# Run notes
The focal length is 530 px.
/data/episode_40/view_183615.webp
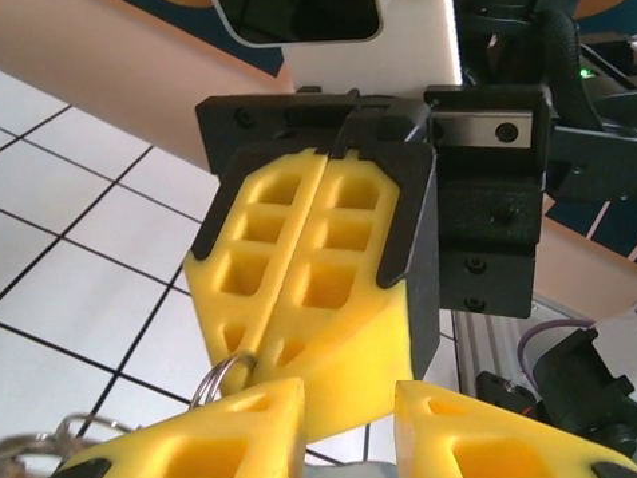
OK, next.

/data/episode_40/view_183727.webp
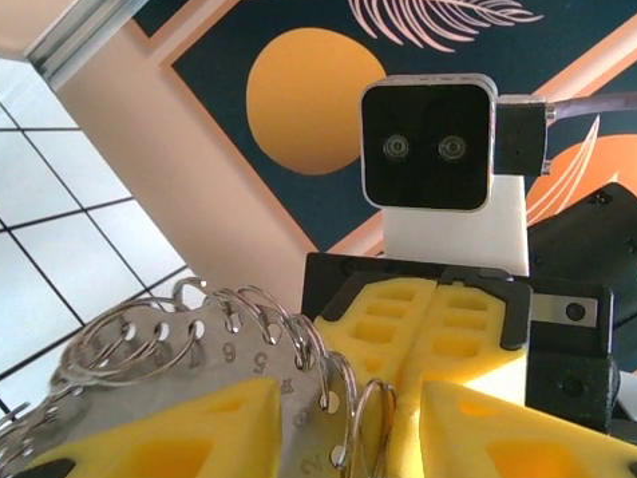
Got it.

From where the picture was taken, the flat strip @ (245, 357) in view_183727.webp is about 12 centimetres away.
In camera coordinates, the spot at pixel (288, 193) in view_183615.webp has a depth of 13 centimetres.
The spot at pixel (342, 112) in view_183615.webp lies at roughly 15 centimetres from the camera.
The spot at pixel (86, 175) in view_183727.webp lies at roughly 57 centimetres from the camera.
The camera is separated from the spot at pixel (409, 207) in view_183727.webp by 18 centimetres.
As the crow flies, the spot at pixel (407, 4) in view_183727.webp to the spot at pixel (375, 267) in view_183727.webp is 52 centimetres.
